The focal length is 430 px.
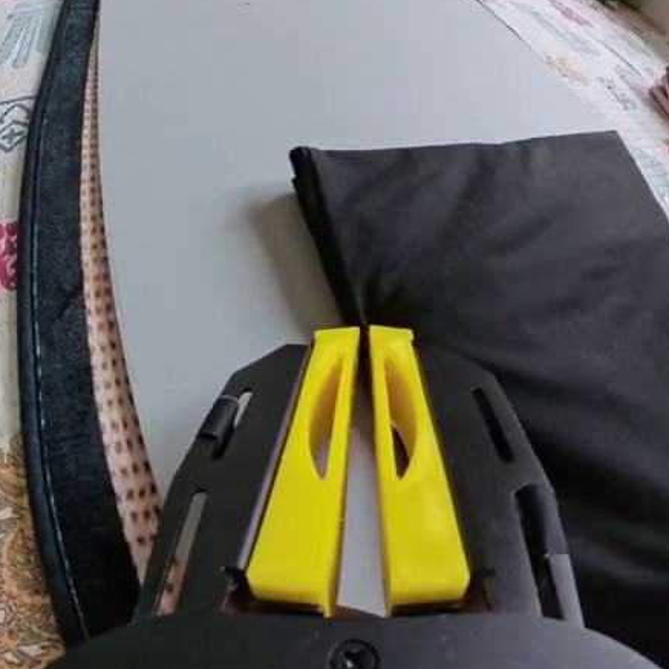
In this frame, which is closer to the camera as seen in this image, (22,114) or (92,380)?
(92,380)

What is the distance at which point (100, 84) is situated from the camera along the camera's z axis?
249 millimetres

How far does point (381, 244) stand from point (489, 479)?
0.163 metres

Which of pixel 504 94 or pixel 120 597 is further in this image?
pixel 504 94

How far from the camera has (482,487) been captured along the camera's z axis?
0.074m

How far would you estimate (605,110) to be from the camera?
0.436m

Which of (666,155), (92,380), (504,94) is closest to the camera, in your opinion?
(92,380)

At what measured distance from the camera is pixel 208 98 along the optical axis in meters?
0.260

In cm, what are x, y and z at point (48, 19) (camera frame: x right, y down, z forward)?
(-29.1, -30.8, 30.2)

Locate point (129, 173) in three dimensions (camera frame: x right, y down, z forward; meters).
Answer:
(-0.118, -0.090, 0.221)

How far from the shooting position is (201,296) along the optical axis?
19.8 cm

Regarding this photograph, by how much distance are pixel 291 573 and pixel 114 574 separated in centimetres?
12.6

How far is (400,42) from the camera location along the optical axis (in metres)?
0.350

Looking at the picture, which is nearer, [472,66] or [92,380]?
[92,380]

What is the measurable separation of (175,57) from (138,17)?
0.088 meters

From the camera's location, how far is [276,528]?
70 mm

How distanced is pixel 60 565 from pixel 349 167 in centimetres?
24.1

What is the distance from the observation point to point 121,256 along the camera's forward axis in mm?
199

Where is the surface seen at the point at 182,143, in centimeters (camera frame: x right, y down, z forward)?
(-9.3, -11.5, 23.8)

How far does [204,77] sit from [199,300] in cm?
18.5

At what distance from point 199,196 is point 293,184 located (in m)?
0.052

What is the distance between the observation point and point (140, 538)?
0.152 meters

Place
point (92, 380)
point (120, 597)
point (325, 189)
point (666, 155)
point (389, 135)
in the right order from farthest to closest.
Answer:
1. point (666, 155)
2. point (389, 135)
3. point (325, 189)
4. point (92, 380)
5. point (120, 597)
